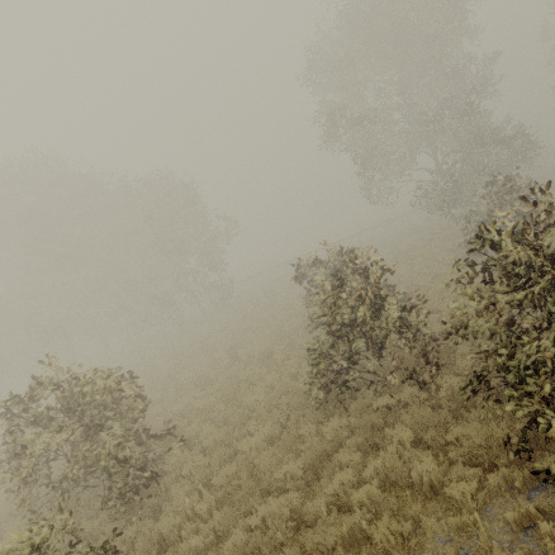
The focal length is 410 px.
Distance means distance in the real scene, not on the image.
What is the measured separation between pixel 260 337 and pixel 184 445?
838 centimetres

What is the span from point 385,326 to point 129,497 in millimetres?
6947

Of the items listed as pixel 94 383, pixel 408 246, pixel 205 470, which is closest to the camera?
pixel 205 470

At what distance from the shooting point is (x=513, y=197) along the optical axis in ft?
47.1

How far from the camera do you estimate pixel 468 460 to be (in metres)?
6.45

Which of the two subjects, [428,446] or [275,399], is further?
[275,399]

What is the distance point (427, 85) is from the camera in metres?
28.1

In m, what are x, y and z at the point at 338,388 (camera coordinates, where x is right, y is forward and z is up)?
(1.58, 10.10, -2.75)

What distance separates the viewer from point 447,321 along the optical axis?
6.09 metres

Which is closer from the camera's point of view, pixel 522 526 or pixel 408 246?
pixel 522 526

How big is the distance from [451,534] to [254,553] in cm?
315

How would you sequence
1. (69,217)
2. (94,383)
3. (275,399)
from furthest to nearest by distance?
(69,217)
(275,399)
(94,383)

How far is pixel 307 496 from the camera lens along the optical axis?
7.73 m

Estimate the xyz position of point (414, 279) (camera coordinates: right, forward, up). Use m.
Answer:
(6.11, 17.32, -0.07)

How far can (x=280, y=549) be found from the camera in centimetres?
679

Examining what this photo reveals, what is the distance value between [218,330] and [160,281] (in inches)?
328

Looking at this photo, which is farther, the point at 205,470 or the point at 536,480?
the point at 205,470

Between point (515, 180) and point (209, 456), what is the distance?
14.5 m

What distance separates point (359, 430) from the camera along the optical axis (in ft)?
27.7

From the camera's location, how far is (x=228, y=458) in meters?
10.1

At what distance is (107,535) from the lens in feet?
26.9

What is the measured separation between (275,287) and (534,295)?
1102 inches
